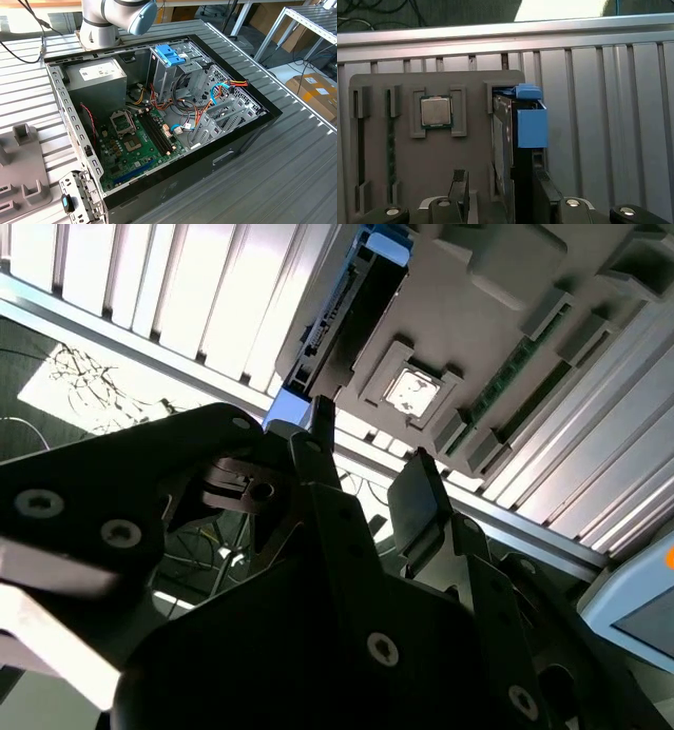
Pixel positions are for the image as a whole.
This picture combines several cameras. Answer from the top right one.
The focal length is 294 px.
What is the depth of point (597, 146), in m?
0.36
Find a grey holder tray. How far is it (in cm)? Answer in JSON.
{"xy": [381, 110], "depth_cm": 32.4}
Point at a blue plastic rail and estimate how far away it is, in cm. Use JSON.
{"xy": [532, 123], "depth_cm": 20.0}
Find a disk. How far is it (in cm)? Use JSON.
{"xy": [504, 140], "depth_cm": 22.9}
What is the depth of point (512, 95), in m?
0.22
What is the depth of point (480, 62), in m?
0.36
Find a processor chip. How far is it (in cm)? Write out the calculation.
Location: (436, 112)
Endpoints: (435, 96), (436, 126)
Size in the image = sqrt((436 - 435)**2 + (126 - 96)**2) = 30 px
Actual size ~ 3.4 cm
Distance from the camera = focal length * actual size / size in the image = 294 * 3.4 / 30 = 33.3 cm
